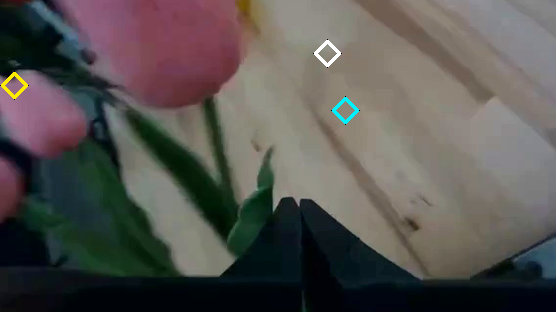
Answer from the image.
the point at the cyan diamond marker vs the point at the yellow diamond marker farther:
point at the cyan diamond marker
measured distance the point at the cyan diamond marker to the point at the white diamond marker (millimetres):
79
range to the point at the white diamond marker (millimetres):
388
